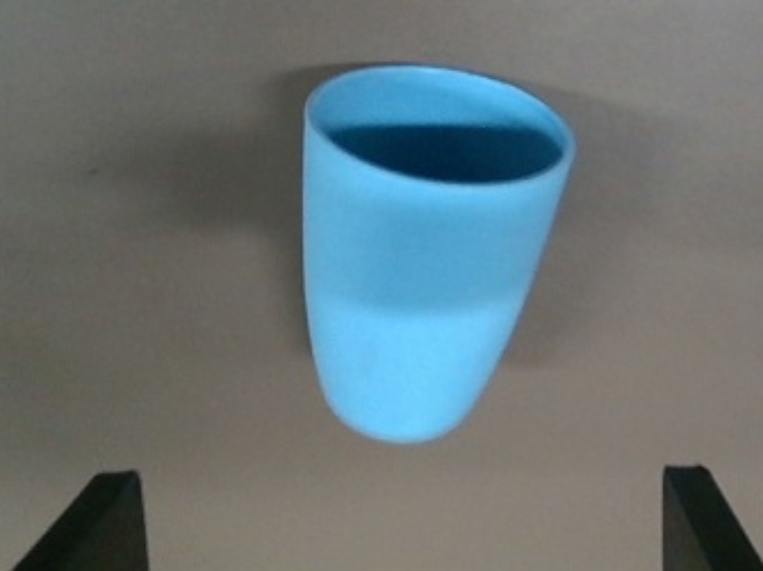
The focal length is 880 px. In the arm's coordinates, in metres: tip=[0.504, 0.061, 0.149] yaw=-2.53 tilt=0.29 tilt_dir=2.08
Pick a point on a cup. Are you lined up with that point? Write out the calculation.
Cup: at (390, 303)
Where the gripper would land: (429, 263)
Error right in the image ≈ -0.011 m
Error up in the image ≈ -0.014 m
Image right, in the arm's axes = (cos(yaw), sin(yaw)) = (cos(-2.53), sin(-2.53)) = (-0.819, -0.574)
Image up, in the arm's axes = (-sin(yaw), cos(yaw)) = (0.574, -0.819)
Move = error right × image right + error up × image up = -0.011 × (-0.819, -0.574) + (-0.014) × (0.574, -0.819) = (0.001, 0.018) m
Goal = tip + move = (0.504, 0.061) + (0.001, 0.018) = (0.505, 0.079) m
Distance to move = √(0.001² + 0.018²) = 0.018 m
Lined up (within 0.02 m)? 0.018 < 0.02, so yes
